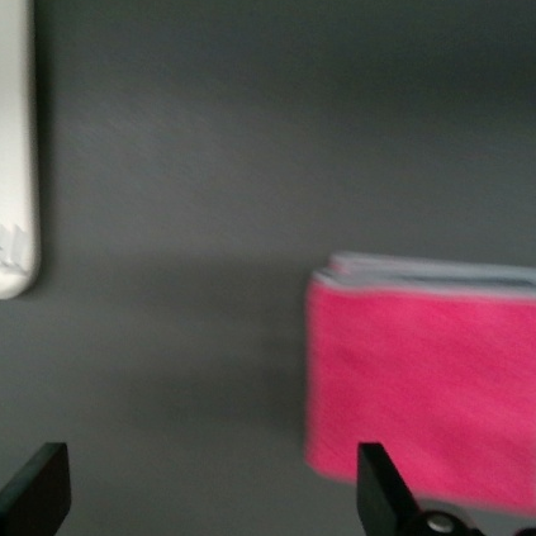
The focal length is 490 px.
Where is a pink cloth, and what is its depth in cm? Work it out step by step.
Pixel: (450, 376)
Edge pixels: (428, 495), (439, 290)
Size in the image = sqrt((439 - 428)^2 + (495 - 290)^2) = 205 px
Actual size: about 11.1 cm
Distance from the camera = focal length * actual size / size in the image = 490 * 11.1 / 205 = 26.5 cm
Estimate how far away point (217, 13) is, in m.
0.272
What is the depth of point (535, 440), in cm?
23.8
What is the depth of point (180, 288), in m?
0.304
